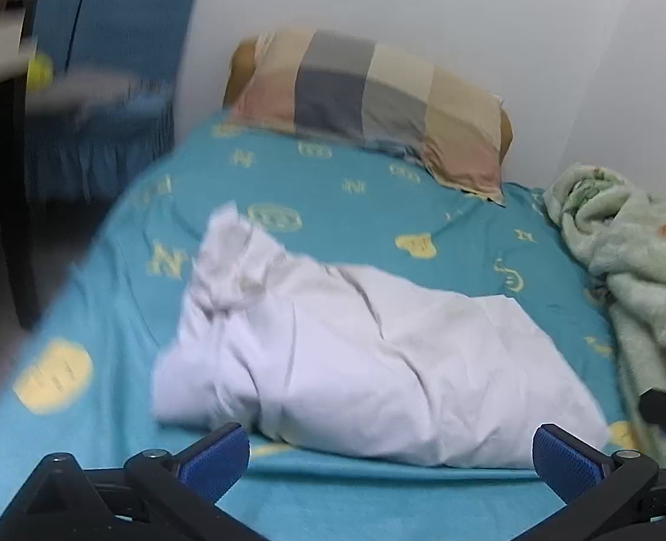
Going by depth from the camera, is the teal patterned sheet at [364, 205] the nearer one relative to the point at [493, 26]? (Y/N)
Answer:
Y
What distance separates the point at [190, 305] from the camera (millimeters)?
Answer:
~362 millimeters
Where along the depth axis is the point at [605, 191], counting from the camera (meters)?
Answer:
~0.835 meters
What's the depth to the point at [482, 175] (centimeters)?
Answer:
~107.1 centimeters
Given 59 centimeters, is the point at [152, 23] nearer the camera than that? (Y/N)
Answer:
N
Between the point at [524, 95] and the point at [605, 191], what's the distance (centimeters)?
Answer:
~55.7 centimeters
